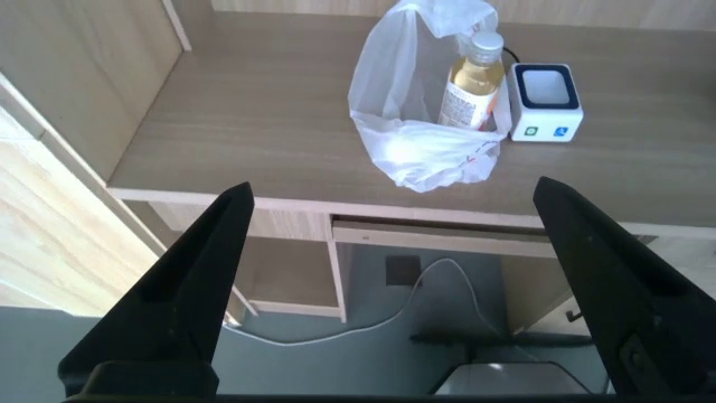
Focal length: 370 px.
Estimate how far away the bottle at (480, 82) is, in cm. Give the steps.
Real size ≈ 6.1 cm
Endpoints: (450, 72), (498, 88)
Size in pixels = √((498 - 450)² + (88 - 72)²) = 51 px
Depth = focal length × real size / size in pixels = 370 × 6.1 / 51 = 44.3 cm
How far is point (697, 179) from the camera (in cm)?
54.3
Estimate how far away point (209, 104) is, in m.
0.61
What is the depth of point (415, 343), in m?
1.07
